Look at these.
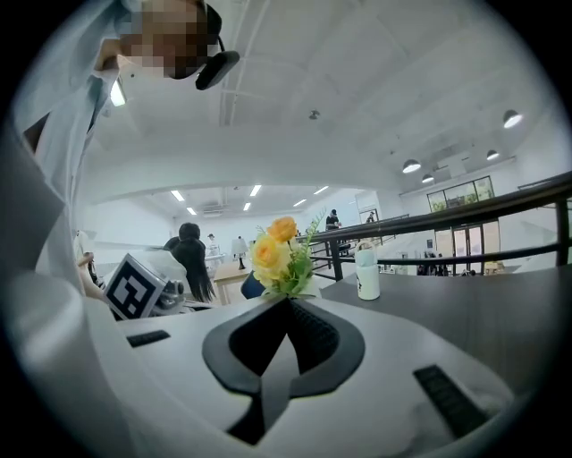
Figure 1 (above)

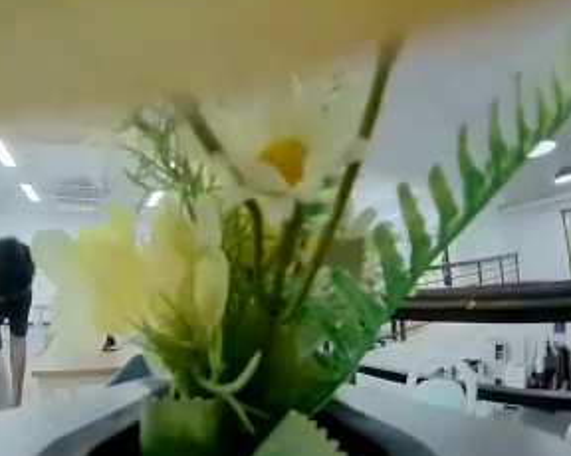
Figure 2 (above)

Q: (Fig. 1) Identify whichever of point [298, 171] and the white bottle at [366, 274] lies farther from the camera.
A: Checking point [298, 171] against the white bottle at [366, 274], the farther from the camera turns out to be point [298, 171].
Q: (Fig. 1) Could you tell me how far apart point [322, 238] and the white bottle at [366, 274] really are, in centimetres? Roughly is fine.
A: As the crow flies, point [322, 238] to the white bottle at [366, 274] is 76 cm.
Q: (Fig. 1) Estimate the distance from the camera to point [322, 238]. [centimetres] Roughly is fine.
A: From the look of it, point [322, 238] is 118 cm from the camera.
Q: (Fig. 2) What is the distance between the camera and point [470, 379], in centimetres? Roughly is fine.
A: Point [470, 379] sits 31 cm from the camera.
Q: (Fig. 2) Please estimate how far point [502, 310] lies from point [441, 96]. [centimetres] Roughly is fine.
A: Measured point to point, point [502, 310] and point [441, 96] are 375 cm apart.
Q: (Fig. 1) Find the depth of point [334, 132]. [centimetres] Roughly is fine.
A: The distance from the camera to point [334, 132] is 290 cm.
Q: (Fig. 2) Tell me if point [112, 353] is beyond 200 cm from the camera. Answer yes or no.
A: No.
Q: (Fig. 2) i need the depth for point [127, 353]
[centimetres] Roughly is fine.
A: The picture puts point [127, 353] at a depth of 115 cm.
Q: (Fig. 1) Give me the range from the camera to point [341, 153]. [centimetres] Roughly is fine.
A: From the look of it, point [341, 153] is 324 cm from the camera.
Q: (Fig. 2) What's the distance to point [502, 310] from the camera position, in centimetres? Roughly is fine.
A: Point [502, 310] sits 54 cm from the camera.
